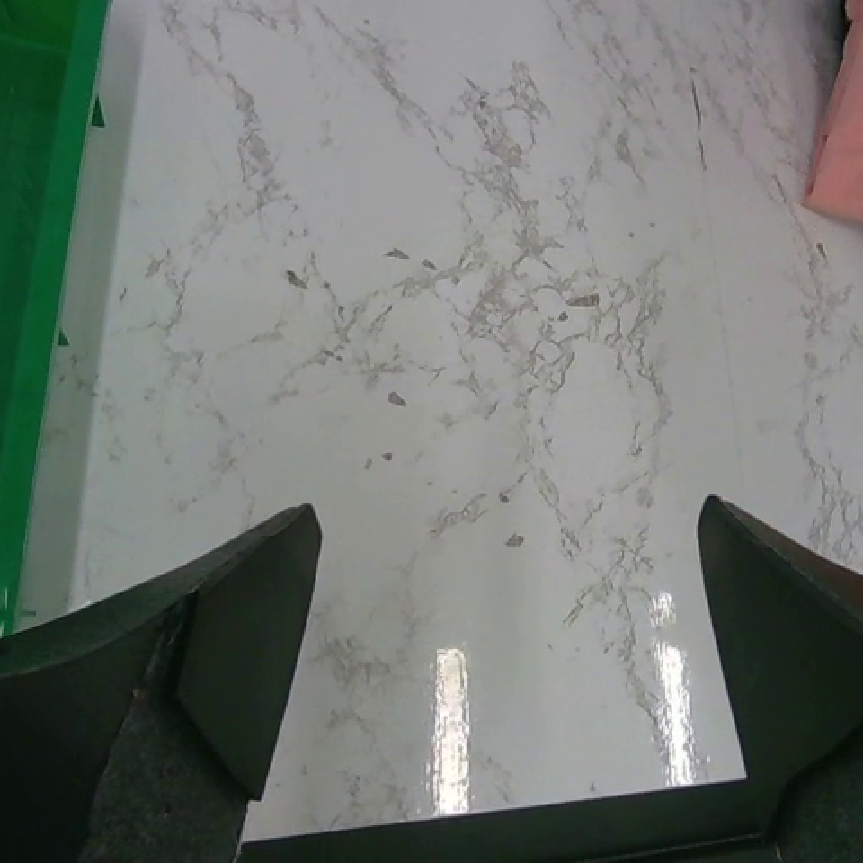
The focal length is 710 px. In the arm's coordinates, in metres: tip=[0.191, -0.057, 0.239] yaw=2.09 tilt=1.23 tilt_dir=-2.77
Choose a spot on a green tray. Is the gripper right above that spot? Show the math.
Green tray: pixel (9, 62)
Spot straight below the gripper: (335, 607)
Error right in the picture ≈ -0.190 m
Error up in the picture ≈ 0.269 m
Picture right, in the arm's axes = (cos(yaw), sin(yaw)) = (cos(2.09), sin(2.09)) = (-0.496, 0.868)
Picture up, in the arm's axes = (-sin(yaw), cos(yaw)) = (-0.868, -0.496)
Move = error right × picture right + error up × picture up = -0.190 × (-0.496, 0.868) + 0.269 × (-0.868, -0.496) = (-0.139, -0.298) m
Target = tip + move = (0.191, -0.057) + (-0.139, -0.298) = (0.052, -0.355) m
Length of the move = √((-0.139)² + (-0.298)²) = 0.329 m
Lined up (within 0.02 m)? 0.329 ≥ 0.02, so no
